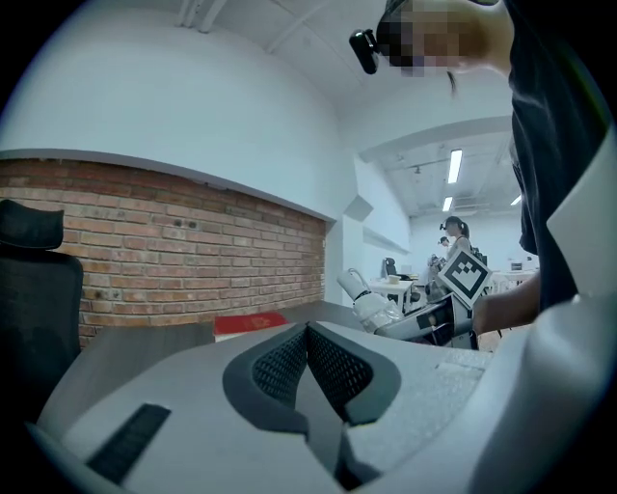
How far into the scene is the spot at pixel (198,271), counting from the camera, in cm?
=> 63.1 cm
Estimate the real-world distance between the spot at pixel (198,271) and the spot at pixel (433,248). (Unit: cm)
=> 572.3 cm
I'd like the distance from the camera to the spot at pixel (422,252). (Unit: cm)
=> 414.8 cm
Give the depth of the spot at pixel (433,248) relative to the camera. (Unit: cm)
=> 391.4 cm
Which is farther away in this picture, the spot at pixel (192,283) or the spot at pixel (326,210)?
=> The spot at pixel (326,210)
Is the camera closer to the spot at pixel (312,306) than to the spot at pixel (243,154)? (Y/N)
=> N
